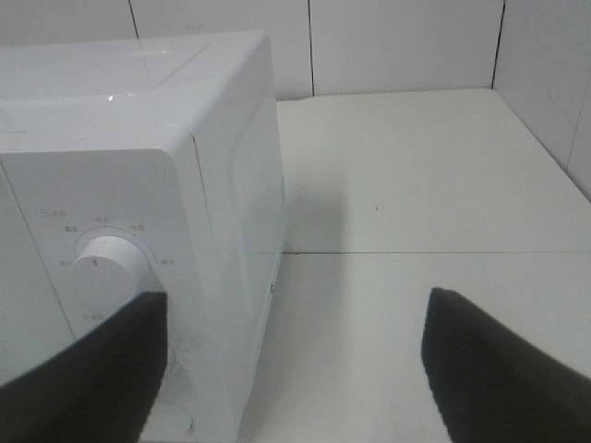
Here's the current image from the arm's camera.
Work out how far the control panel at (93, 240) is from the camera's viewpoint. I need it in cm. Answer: Somewhere near 26 cm.
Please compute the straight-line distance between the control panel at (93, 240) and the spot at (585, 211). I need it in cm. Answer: They're about 59 cm apart.
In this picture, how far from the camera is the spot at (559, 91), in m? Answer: About 0.69 m.
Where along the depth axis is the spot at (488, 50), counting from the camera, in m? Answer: Looks like 0.96 m.
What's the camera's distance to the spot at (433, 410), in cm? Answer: Roughly 37 cm.
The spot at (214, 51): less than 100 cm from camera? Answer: Yep.
